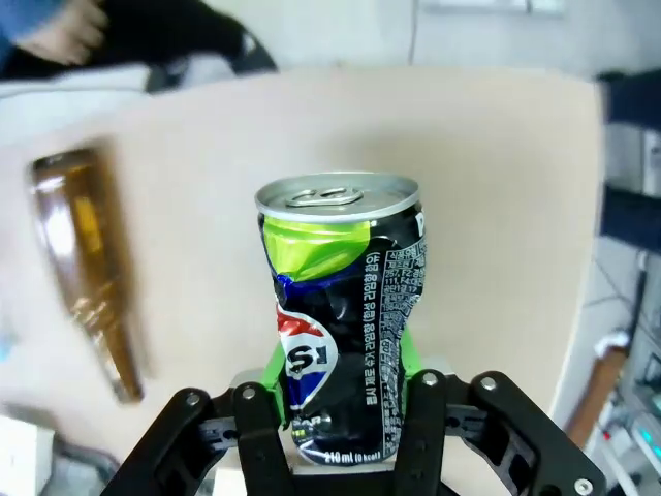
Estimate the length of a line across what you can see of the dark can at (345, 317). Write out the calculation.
Real span ≈ 4.2 cm
Opposite edges: (278, 327), (411, 308)
Span in pixels = √((411 - 278)² + (327 - 308)²) = 134 px
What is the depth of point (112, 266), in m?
0.229
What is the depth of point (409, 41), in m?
0.906
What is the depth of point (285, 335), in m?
0.115
